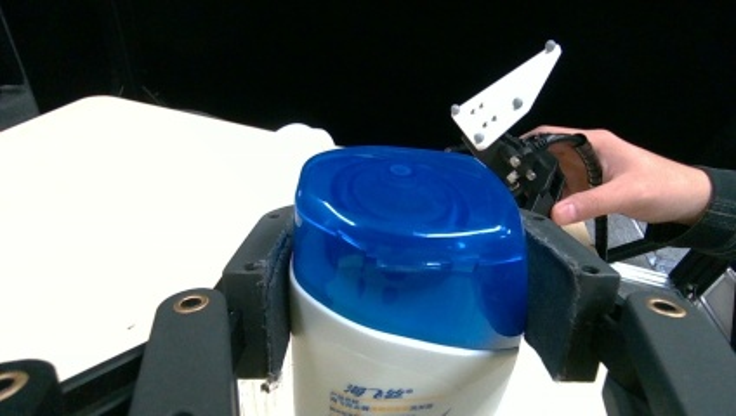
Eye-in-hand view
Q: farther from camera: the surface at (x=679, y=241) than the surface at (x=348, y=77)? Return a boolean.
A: false
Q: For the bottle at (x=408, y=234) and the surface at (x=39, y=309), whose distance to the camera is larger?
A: The more distant is the surface at (x=39, y=309).
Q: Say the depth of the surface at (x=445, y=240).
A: I'd say 6.9 cm.
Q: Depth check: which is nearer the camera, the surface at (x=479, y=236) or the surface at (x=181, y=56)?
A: Should be the surface at (x=479, y=236).
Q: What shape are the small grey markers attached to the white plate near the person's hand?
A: Small round balls
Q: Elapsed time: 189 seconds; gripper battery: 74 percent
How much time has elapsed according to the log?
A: The elapsed time is 189 seconds.
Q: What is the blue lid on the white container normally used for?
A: Closing the container
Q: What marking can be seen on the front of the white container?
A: It has printed writing, mostly blue, that appears upside down.
